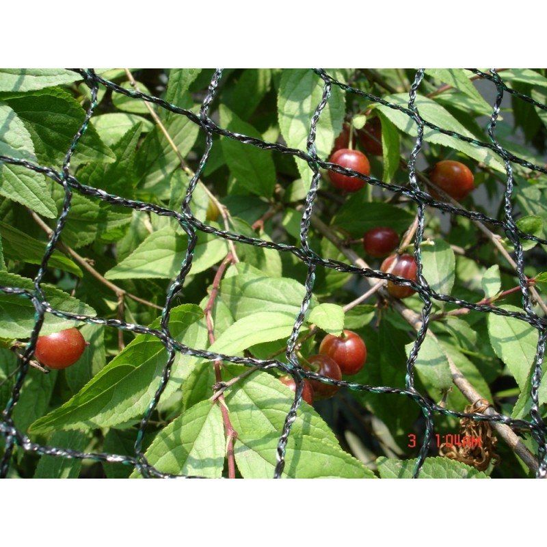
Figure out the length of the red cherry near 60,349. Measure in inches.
roughly 0.8in
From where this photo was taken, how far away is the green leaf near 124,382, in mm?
roughly 302mm
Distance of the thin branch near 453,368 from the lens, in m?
roughly 0.360m
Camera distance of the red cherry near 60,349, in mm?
roughly 326mm
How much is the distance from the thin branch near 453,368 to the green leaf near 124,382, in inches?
roughly 5.4in
